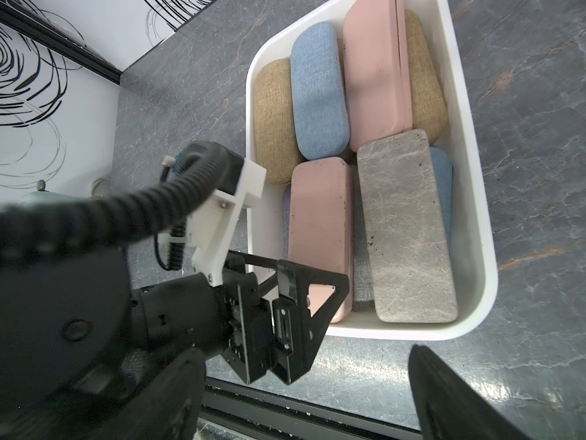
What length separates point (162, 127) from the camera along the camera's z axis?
0.595 metres

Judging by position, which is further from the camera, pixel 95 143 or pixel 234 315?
pixel 95 143

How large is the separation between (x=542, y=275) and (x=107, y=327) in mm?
320

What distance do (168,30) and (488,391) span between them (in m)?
0.913

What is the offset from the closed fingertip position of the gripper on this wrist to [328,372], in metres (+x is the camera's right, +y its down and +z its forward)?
(0.040, 0.131, 0.217)

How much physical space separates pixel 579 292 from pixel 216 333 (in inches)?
11.92

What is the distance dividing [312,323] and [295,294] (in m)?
0.033

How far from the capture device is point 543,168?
0.223 metres

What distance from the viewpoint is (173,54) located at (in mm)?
612

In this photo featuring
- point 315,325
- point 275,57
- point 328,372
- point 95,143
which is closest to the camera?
point 315,325

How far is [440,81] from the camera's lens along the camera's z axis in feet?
0.833

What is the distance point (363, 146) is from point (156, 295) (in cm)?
21.2

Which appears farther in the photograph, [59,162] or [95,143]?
[95,143]

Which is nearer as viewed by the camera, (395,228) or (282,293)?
(282,293)

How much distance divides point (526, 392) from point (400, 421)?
12.2cm

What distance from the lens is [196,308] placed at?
15.9 cm

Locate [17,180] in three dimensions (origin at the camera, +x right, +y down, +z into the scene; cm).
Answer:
(-63.7, -8.5, 60.7)

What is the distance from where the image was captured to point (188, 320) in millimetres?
155

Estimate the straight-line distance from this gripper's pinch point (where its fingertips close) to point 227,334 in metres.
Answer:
0.092

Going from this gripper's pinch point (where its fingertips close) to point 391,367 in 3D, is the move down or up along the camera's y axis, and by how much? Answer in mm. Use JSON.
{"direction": "down", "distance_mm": 106}

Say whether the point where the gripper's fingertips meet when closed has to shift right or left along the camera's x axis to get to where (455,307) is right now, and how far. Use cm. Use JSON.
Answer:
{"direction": "right", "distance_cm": 12.5}

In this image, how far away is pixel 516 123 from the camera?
0.780 ft

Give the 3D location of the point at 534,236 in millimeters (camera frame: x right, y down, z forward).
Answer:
(230, 14, 221)

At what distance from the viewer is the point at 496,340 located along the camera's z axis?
227 mm

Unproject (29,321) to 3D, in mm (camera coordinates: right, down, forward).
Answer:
(-74, 27, 74)

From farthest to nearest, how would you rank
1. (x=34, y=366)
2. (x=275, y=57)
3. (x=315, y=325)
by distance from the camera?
1. (x=275, y=57)
2. (x=315, y=325)
3. (x=34, y=366)

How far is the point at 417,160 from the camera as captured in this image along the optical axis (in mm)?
218
